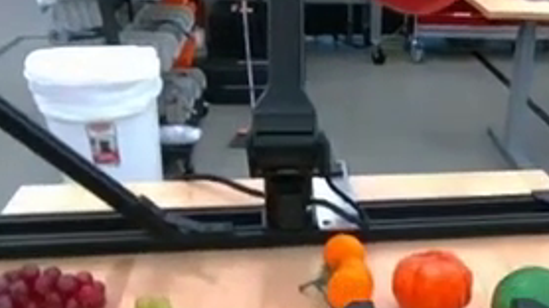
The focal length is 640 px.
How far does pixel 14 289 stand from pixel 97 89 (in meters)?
1.75

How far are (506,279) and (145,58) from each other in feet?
6.66

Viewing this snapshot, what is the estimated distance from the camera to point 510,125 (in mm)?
3005

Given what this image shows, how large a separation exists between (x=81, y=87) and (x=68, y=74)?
73 mm

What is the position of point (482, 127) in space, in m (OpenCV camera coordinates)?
(1.140, -0.149, 3.385)

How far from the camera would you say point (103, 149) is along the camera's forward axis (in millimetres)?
2408

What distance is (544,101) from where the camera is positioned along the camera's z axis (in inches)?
143.73

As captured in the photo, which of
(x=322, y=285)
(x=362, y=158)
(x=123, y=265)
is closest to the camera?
(x=322, y=285)

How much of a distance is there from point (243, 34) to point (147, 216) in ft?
10.89

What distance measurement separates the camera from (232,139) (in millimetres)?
3237

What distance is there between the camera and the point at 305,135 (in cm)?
70.3

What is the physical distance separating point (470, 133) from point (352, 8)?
1.60 meters

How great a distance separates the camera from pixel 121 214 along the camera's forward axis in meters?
0.73

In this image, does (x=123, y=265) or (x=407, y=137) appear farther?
(x=407, y=137)

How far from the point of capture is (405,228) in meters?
0.74

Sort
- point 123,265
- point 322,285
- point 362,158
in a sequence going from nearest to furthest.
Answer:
point 322,285 → point 123,265 → point 362,158

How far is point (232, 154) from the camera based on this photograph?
306.2cm

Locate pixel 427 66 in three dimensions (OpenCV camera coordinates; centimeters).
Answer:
(108.5, -61.8, 445.6)

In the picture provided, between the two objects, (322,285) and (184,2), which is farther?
(184,2)

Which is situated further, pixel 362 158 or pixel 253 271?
pixel 362 158

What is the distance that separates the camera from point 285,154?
707mm

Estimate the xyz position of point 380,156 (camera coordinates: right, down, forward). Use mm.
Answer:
(518, 16, 3070)

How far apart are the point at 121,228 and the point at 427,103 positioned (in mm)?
3219
